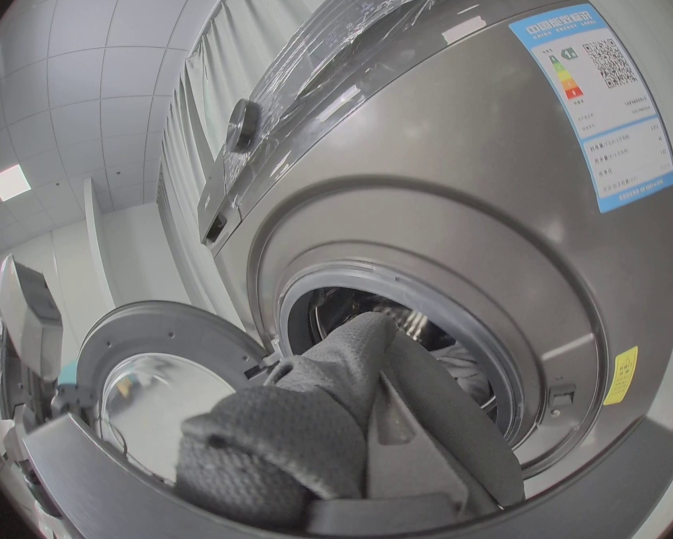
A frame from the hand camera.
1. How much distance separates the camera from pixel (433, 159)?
Maybe 4.1 inches.
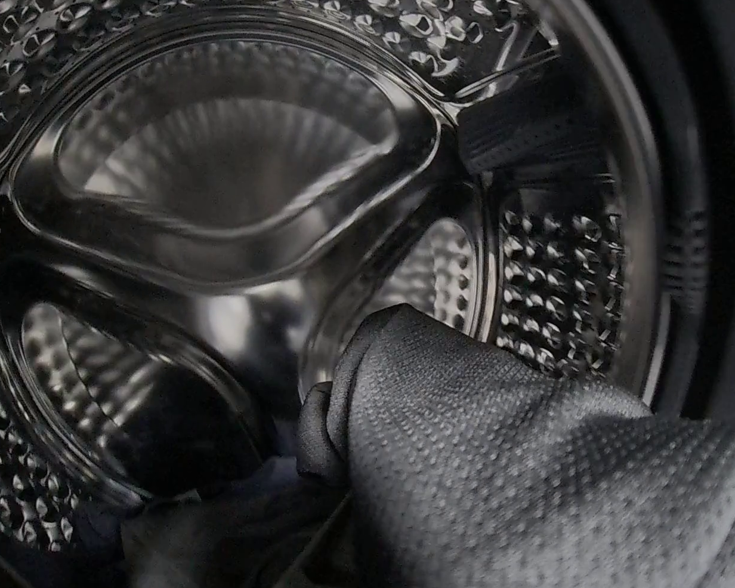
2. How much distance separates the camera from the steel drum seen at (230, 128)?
Maybe 8.3 inches.
